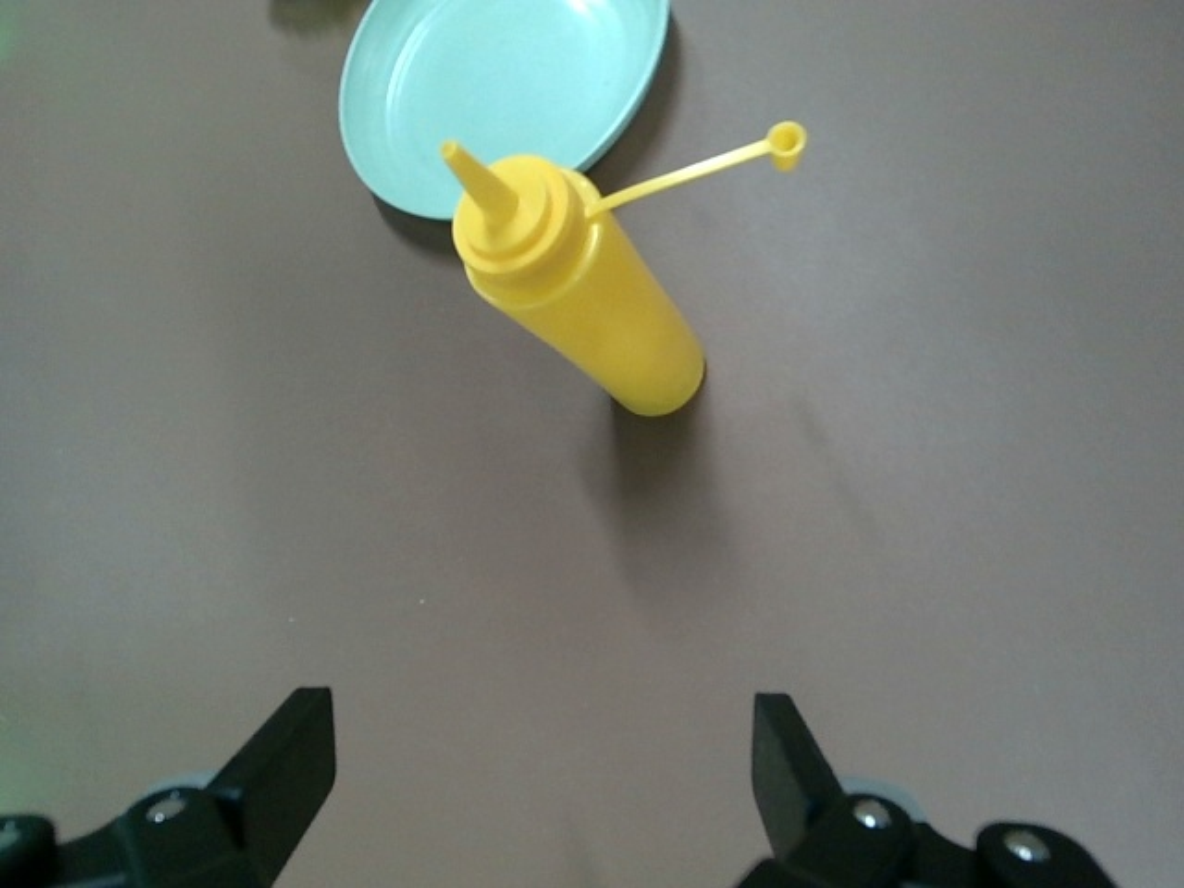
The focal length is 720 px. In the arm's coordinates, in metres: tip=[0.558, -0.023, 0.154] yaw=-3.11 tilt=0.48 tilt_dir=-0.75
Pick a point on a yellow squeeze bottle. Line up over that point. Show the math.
Yellow squeeze bottle: at (541, 241)
Where the gripper would land: (697, 657)
Offset right in the image: about -0.007 m
Offset up in the image: about 0.124 m
Image right, in the arm's axes = (cos(yaw), sin(yaw)) = (cos(-3.11), sin(-3.11)) = (-1.000, -0.032)
Image up, in the arm's axes = (-sin(yaw), cos(yaw)) = (0.032, -1.000)
Move = offset right * image right + offset up * image up = -0.007 * (-1.000, -0.032) + 0.124 * (0.032, -1.000) = (0.011, -0.124) m
Target = tip + move = (0.558, -0.023) + (0.011, -0.124) = (0.569, -0.147) m
Distance to move = sqrt(0.011^2 + (-0.124)^2) = 0.124 m
Lined up to begin with (within 0.02 m)? 0.124 >= 0.02, so no
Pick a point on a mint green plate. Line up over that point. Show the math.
Mint green plate: at (544, 78)
Where the gripper would land: (697, 657)
Offset right in the image: about -0.070 m
Offset up in the image: about 0.308 m
Image right, in the arm's axes = (cos(yaw), sin(yaw)) = (cos(-3.11), sin(-3.11)) = (-1.000, -0.032)
Image up, in the arm's axes = (-sin(yaw), cos(yaw)) = (0.032, -1.000)
Move = offset right * image right + offset up * image up = -0.070 * (-1.000, -0.032) + 0.308 * (0.032, -1.000) = (0.080, -0.306) m
Target = tip + move = (0.558, -0.023) + (0.080, -0.306) = (0.638, -0.329) m
Distance to move = sqrt(0.080^2 + (-0.306)^2) = 0.316 m
Lined up to begin with (within 0.02 m)? 0.316 >= 0.02, so no
